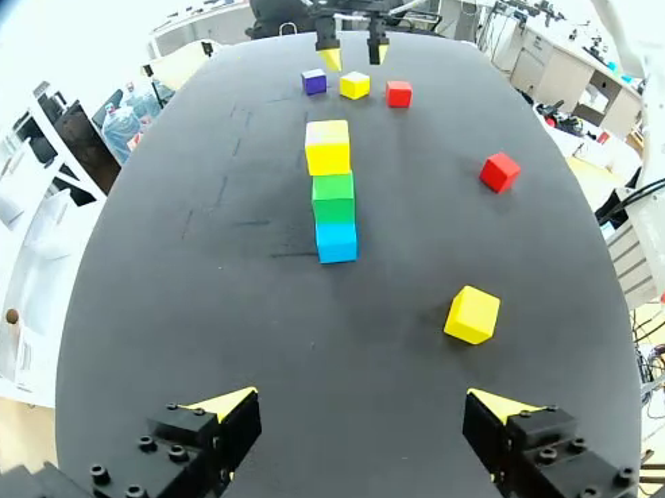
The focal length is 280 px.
Reading the image from left to right, which do you come to first, the plain yellow cube at pixel (328, 147) or the red cube at pixel (499, 174)?
The plain yellow cube
Which way, right or left in the camera's view, would the red cube at pixel (499, 174) move if kicked on the side turned toward the green cube at pixel (331, 189)?
Right
Suppose the plain yellow cube at pixel (328, 147) and the red cube at pixel (499, 174) were aligned directly in front of the lens, one behind the other. Which would be hidden, the plain yellow cube at pixel (328, 147) or the red cube at pixel (499, 174)?
The red cube
